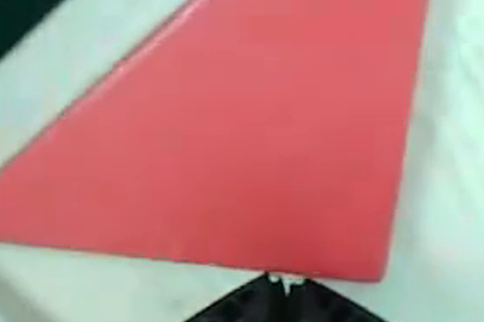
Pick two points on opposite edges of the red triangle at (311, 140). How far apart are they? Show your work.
Physical size ≈ 4.4 cm
Edge pixels: (187, 1), (391, 230)
Size in the image = √((391 − 187)² + (230 − 1)²) = 307 px
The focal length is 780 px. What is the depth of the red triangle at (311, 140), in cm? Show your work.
Depth = focal length × physical size ÷ size in the image = 780 × 4.4 ÷ 307 = 11.2 cm
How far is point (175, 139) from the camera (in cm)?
11.5
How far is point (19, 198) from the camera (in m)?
0.119
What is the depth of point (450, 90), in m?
0.116
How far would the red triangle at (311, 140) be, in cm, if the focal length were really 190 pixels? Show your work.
Depth = focal length × physical size ÷ size in the image = 190 × 4.4 ÷ 307 = 2.7 cm
